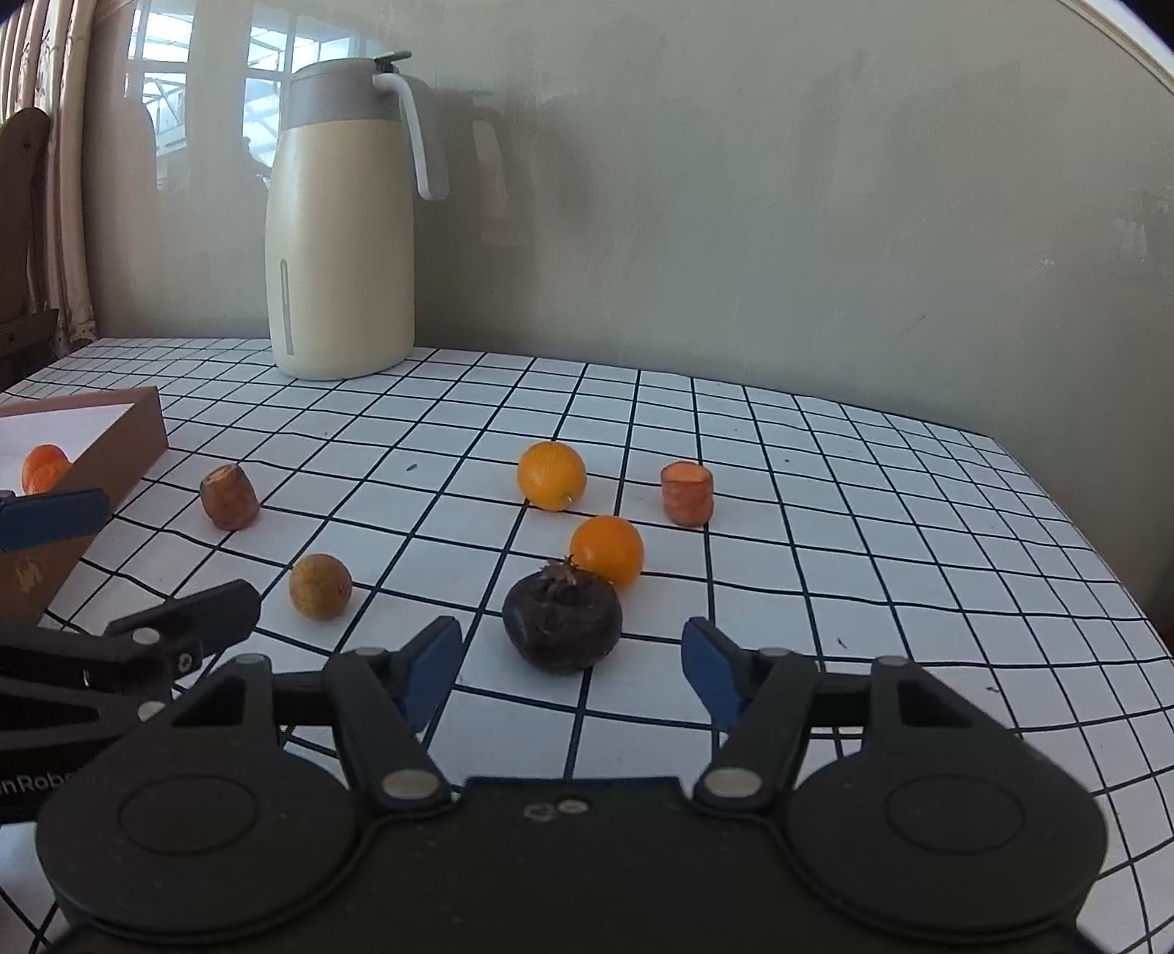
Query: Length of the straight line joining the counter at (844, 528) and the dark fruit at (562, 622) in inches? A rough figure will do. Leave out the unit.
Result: 7
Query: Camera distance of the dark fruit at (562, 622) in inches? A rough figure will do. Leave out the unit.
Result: 7
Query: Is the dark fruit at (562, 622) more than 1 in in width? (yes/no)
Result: yes
